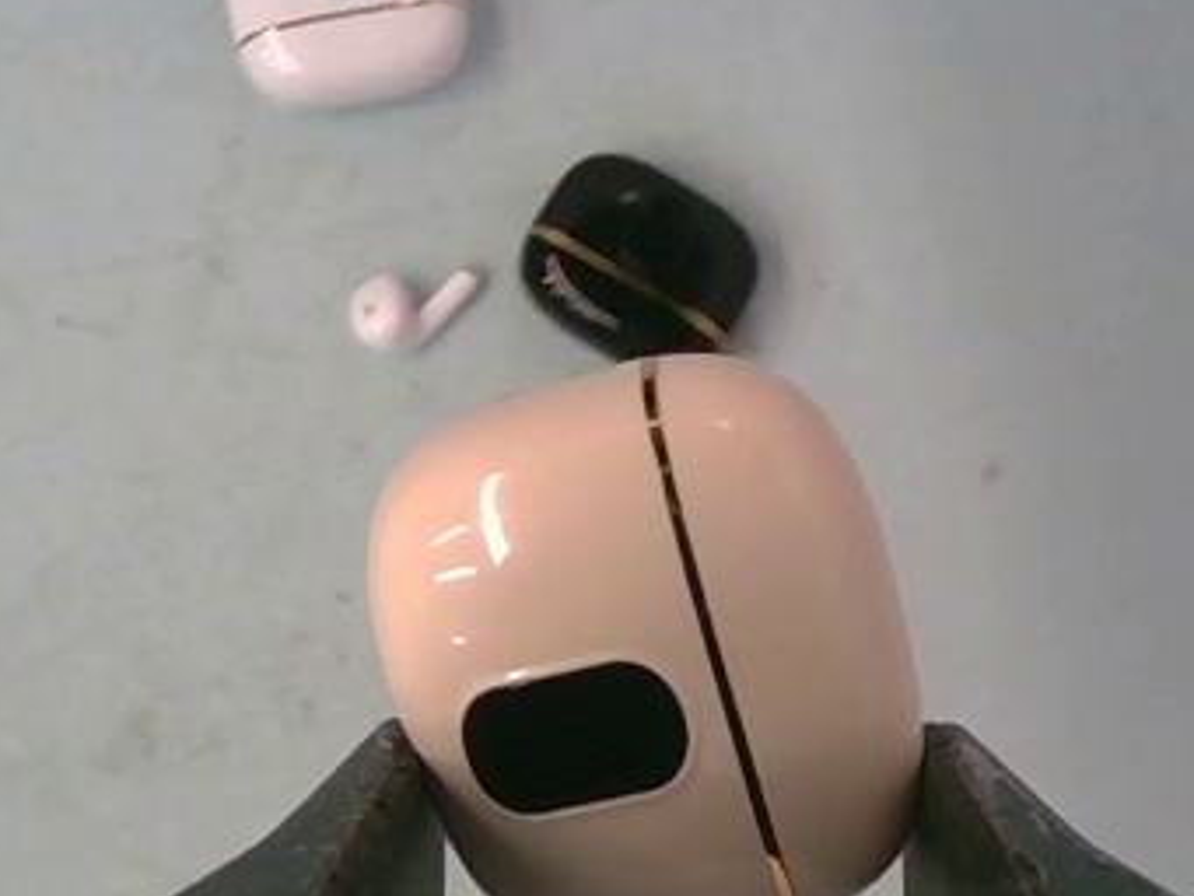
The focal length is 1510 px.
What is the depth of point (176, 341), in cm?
35.2
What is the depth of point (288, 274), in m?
0.357
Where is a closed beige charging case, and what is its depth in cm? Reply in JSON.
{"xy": [649, 649], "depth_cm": 12.2}
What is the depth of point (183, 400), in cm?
35.1
